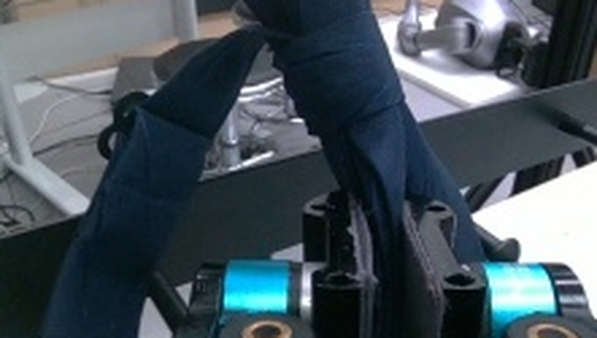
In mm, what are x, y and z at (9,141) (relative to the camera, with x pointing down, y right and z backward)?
(-72, -801, -1658)

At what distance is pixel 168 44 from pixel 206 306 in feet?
6.136

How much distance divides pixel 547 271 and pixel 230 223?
0.064 m

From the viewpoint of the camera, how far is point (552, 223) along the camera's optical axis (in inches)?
18.31

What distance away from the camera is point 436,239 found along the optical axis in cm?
8.8

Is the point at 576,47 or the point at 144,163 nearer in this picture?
the point at 144,163

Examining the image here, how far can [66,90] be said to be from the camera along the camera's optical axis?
2.293m

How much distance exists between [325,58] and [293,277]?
0.033m

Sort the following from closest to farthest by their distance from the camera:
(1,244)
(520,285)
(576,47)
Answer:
(520,285)
(1,244)
(576,47)

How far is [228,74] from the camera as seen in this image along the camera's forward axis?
0.299ft

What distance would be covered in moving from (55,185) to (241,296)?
1652mm

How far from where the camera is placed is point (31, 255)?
4.00 inches

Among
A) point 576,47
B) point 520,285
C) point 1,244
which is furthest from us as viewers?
point 576,47

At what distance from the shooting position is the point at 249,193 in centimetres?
12.6

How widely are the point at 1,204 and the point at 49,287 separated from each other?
166.7 centimetres

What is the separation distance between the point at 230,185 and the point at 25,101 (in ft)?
7.612

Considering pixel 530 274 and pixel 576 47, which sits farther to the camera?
pixel 576 47

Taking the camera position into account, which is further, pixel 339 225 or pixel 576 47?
pixel 576 47

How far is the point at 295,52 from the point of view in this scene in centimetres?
8.9

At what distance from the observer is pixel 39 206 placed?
157.6 centimetres

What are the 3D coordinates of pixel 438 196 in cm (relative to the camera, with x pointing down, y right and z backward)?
(0.5, 2.5, -10.3)

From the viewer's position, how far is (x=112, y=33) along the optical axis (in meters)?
1.740

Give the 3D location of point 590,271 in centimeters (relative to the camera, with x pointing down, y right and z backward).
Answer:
(7.1, 20.2, -39.4)
